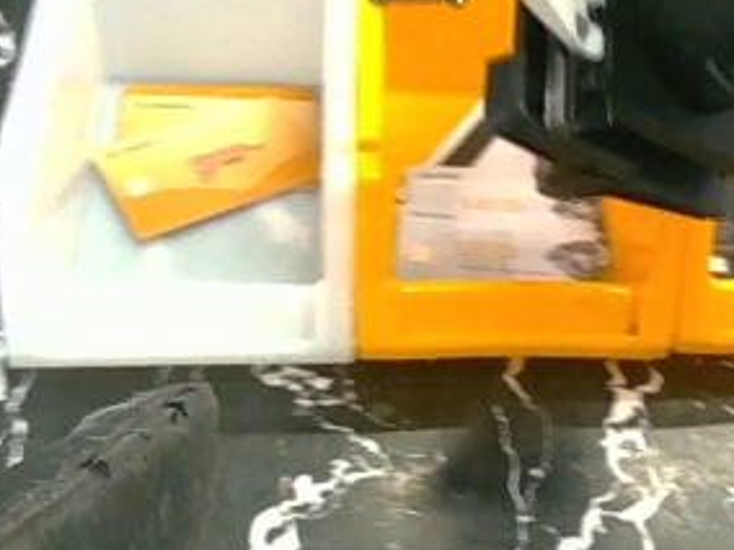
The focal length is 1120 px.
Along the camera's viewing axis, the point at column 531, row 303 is 0.412 meters out.
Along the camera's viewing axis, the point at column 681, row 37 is 0.292 meters out.
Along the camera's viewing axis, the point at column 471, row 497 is 0.411 meters out.
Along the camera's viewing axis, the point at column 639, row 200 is 0.346 meters out.
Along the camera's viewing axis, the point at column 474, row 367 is 0.446 meters out.
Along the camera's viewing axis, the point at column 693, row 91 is 0.303 meters out.
